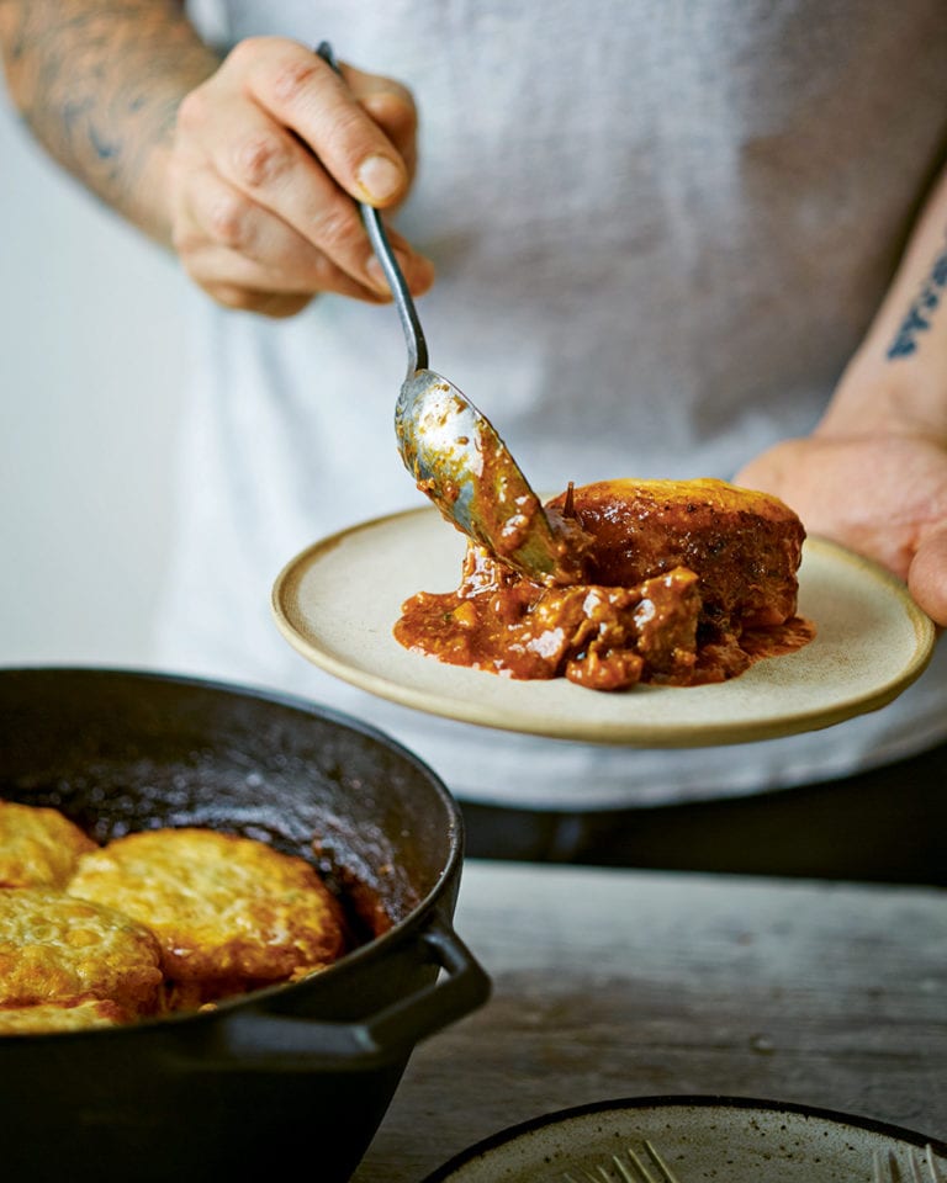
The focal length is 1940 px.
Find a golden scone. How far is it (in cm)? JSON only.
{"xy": [218, 906], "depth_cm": 64.6}
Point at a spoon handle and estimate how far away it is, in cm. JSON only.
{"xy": [390, 263], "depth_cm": 68.1}
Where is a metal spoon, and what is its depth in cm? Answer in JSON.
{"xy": [467, 449], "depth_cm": 60.6}
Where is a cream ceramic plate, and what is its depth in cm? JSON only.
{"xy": [736, 710], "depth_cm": 56.2}
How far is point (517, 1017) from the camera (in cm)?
69.5
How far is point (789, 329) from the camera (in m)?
0.89
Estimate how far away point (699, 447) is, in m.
0.89
